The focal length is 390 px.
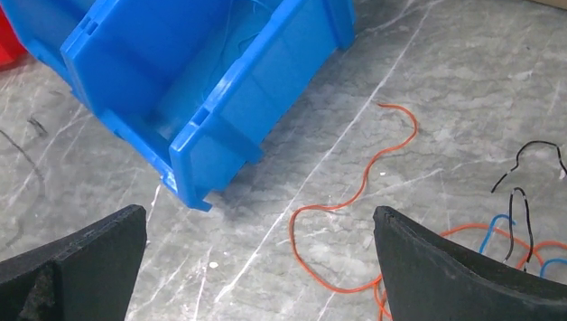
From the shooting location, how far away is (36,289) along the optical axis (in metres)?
0.079

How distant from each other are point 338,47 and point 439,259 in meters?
0.310

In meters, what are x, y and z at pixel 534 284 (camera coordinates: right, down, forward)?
(0.048, 0.024, 0.075)

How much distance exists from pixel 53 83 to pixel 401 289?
19.83 inches

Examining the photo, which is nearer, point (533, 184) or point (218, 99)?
point (218, 99)

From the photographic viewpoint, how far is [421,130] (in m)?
0.333

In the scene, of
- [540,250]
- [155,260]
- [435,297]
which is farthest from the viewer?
[155,260]

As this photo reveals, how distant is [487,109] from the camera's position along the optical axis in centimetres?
32.2

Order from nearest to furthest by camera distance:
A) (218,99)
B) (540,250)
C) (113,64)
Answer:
(218,99) < (540,250) < (113,64)

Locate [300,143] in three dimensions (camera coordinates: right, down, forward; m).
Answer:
(0.015, -0.016, 0.363)

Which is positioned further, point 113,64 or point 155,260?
point 155,260

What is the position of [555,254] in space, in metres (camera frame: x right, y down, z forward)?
(0.195, 0.067, 0.283)

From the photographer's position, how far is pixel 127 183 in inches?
16.14

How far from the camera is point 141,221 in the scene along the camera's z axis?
0.142 m

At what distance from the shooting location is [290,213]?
34.9 cm

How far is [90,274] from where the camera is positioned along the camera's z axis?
0.102 m

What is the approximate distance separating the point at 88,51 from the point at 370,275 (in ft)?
0.977

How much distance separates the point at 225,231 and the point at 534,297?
1.042ft

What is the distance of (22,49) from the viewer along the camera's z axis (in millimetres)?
491

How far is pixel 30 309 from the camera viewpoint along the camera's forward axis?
0.252 ft

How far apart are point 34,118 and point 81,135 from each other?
85mm

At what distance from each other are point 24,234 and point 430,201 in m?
0.433

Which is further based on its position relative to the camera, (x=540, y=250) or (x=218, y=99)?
(x=540, y=250)
